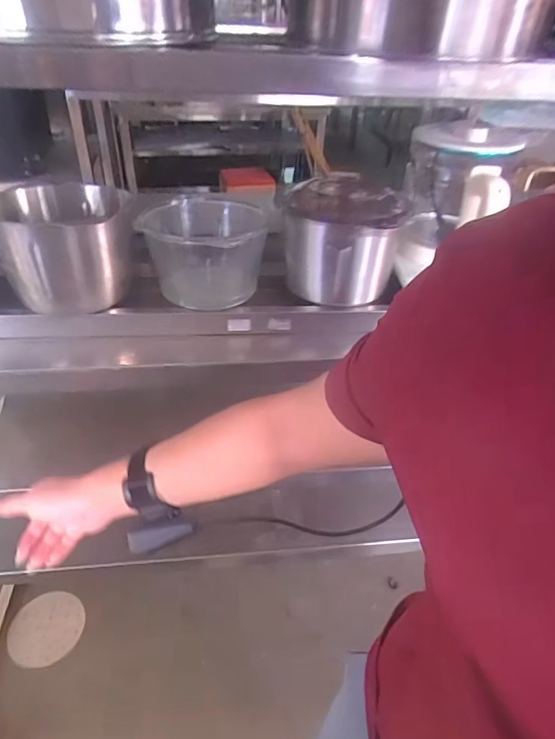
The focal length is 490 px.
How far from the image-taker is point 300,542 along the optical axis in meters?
0.981

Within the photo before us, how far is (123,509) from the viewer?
0.536 m

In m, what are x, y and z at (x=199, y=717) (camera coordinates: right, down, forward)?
(-0.211, 0.942, 1.317)

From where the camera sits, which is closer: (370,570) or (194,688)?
(194,688)

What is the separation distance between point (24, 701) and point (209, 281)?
124.3 centimetres

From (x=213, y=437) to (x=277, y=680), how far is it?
1.241 meters

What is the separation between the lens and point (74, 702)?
127.9cm

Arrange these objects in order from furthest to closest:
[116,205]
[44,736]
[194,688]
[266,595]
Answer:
[266,595] > [194,688] > [44,736] > [116,205]

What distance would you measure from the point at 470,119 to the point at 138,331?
0.567m

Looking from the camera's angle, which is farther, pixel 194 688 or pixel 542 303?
pixel 194 688

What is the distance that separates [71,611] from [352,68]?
1.528 metres

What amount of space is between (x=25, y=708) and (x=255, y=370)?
3.975ft

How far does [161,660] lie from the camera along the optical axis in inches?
54.90

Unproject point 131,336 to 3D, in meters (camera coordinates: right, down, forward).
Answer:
(-0.208, -0.046, 0.693)

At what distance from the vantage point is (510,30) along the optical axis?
0.531m

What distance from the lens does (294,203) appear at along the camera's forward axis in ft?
2.184

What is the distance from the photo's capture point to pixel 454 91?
0.541m

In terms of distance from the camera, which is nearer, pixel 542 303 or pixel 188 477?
pixel 542 303

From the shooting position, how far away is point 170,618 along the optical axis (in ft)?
4.779

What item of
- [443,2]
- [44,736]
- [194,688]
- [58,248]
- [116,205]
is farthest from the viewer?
[194,688]

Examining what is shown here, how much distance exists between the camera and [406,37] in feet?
1.673

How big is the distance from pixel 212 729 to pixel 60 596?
56.7 cm

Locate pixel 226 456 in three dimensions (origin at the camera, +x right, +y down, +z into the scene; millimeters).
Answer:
(-50, 87, 485)
